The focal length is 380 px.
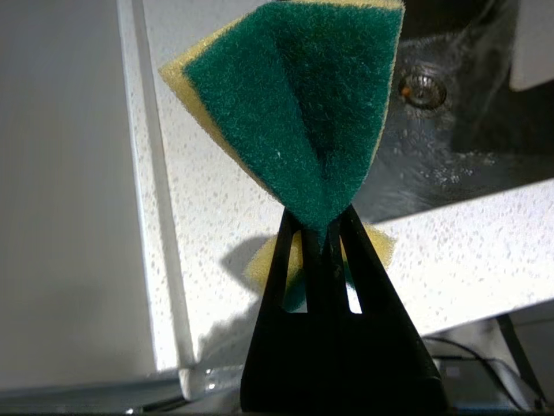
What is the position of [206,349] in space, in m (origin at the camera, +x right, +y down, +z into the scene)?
(-0.056, 0.114, 0.301)

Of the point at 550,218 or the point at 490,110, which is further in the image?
the point at 490,110

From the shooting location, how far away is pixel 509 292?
30.3 cm

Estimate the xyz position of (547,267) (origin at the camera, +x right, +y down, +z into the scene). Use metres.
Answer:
(0.232, 0.051, 0.309)

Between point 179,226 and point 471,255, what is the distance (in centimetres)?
25.8

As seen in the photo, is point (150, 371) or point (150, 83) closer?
point (150, 371)

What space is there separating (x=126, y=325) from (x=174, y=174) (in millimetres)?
152

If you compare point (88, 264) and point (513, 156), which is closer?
point (88, 264)

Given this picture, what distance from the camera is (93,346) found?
0.804 ft

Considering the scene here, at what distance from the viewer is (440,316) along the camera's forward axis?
300 millimetres

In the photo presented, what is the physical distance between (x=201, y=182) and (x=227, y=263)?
0.08 metres

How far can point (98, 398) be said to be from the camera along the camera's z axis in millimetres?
250

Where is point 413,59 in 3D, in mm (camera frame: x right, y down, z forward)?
(259, -280, 697)

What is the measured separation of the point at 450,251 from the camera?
0.32 metres

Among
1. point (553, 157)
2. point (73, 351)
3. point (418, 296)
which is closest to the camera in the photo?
point (73, 351)

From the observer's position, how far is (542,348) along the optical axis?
0.90 meters

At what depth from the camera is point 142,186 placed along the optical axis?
307mm

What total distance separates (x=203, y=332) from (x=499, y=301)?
0.804ft

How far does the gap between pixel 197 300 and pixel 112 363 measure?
8.4 cm

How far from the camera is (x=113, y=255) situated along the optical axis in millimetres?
279

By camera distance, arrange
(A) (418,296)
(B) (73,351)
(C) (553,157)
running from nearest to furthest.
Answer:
1. (B) (73,351)
2. (A) (418,296)
3. (C) (553,157)

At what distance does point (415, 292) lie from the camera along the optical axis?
12.18 inches

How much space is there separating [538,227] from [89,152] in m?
0.39
